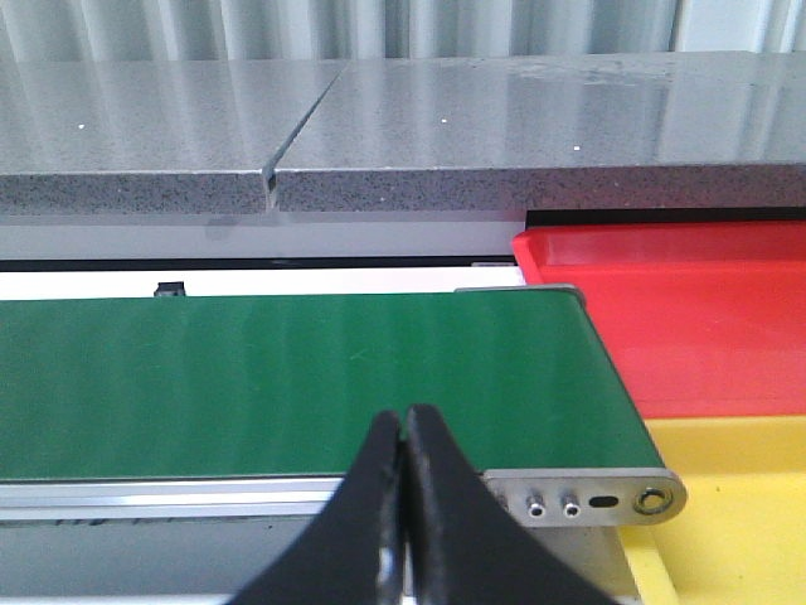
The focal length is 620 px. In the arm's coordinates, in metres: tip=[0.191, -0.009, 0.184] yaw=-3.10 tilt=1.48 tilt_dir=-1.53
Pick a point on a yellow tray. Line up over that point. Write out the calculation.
Yellow tray: at (734, 547)
Going straight down, the gripper lands: below the picture
Error right in the picture ≈ 0.153 m
Error up in the picture ≈ 0.125 m
Picture right, in the arm's axes = (cos(yaw), sin(yaw)) = (cos(-3.10), sin(-3.10)) = (-0.999, -0.042)
Picture up, in the arm's axes = (-sin(yaw), cos(yaw)) = (0.042, -0.999)
Move = error right × picture right + error up × picture up = 0.153 × (-0.999, -0.042) + 0.125 × (0.042, -0.999) = (-0.148, -0.131) m
Goal = tip + move = (0.191, -0.009) + (-0.148, -0.131) = (0.043, -0.140) m
Distance to move = √((-0.148)² + (-0.131)²) = 0.198 m
Lined up to begin with (within 0.02 m)? 0.198 ≥ 0.02, so no
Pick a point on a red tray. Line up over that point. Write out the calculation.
Red tray: at (698, 303)
Going straight down, the gripper lands: below the picture
Error right in the picture ≈ 0.231 m
Error up in the picture ≈ 0.355 m
Picture right, in the arm's axes = (cos(yaw), sin(yaw)) = (cos(-3.10), sin(-3.10)) = (-0.999, -0.042)
Picture up, in the arm's axes = (-sin(yaw), cos(yaw)) = (0.042, -0.999)
Move = error right × picture right + error up × picture up = 0.231 × (-0.999, -0.042) + 0.355 × (0.042, -0.999) = (-0.216, -0.364) m
Goal = tip + move = (0.191, -0.009) + (-0.216, -0.364) = (-0.025, -0.373) m
Distance to move = √((-0.216)² + (-0.364)²) = 0.423 m
Lined up to begin with (within 0.02 m)? 0.423 ≥ 0.02, so no
